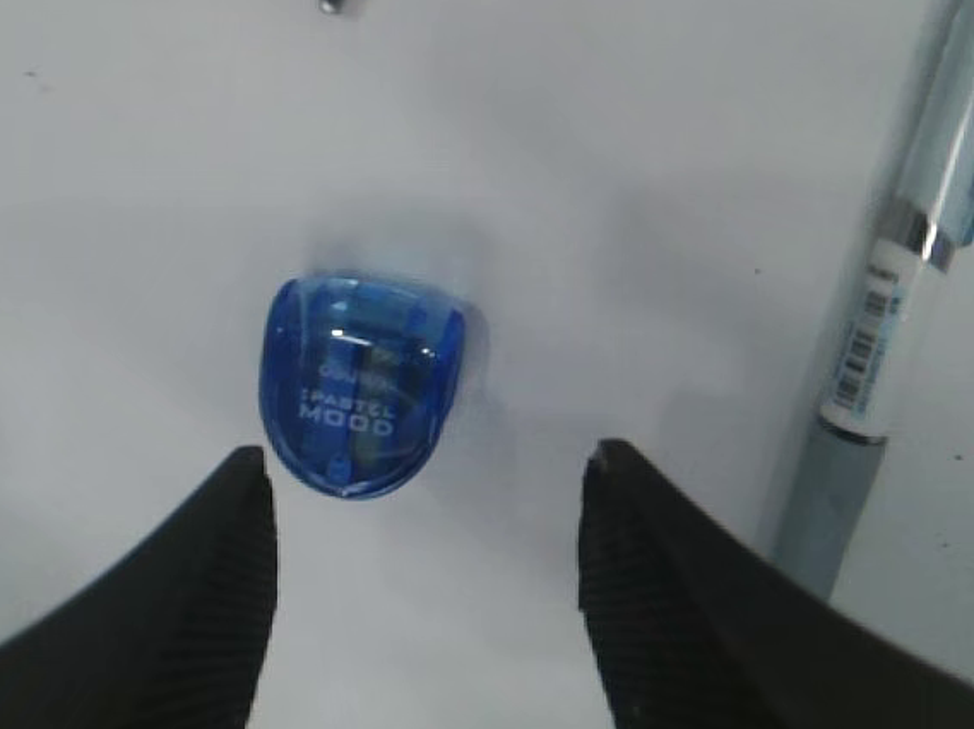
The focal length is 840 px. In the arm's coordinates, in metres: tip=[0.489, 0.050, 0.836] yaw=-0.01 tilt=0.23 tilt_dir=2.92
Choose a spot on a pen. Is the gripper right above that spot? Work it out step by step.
Pen: at (901, 298)
Going straight down, the gripper lands at: (463, 356)
Gap right in the image ≈ 0.072 m
Gap up in the image ≈ 0.016 m
Image right, in the arm's axes = (cos(yaw), sin(yaw)) = (cos(-0.01), sin(-0.01)) = (1.000, -0.010)
Image up, in the arm's axes = (-sin(yaw), cos(yaw)) = (0.010, 1.000)
Move = gap right · image right + gap up · image up = 0.072 · (1.000, -0.010) + 0.016 · (0.010, 1.000) = (0.072, 0.015) m
Target = tip + move = (0.489, 0.050) + (0.072, 0.015) = (0.561, 0.065) m
Length of the move = √(0.072² + 0.015²) = 0.074 m
Lined up (within 0.02 m)? 0.074 ≥ 0.02, so no
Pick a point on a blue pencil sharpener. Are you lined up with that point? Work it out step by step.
Blue pencil sharpener: at (362, 387)
Going straight down, the gripper lands at: (463, 356)
Gap right in the image ≈ -0.017 m
Gap up in the image ≈ -0.003 m
Image right, in the arm's axes = (cos(yaw), sin(yaw)) = (cos(-0.01), sin(-0.01)) = (1.000, -0.010)
Image up, in the arm's axes = (-sin(yaw), cos(yaw)) = (0.010, 1.000)
Move = gap right · image right + gap up · image up = -0.017 · (1.000, -0.010) + (-0.003) · (0.010, 1.000) = (-0.017, -0.003) m
Target = tip + move = (0.489, 0.050) + (-0.017, -0.003) = (0.472, 0.047) m
Length of the move = √((-0.017)² + (-0.003)²) = 0.017 m
Lined up (within 0.02 m)? 0.017 < 0.02, so yes
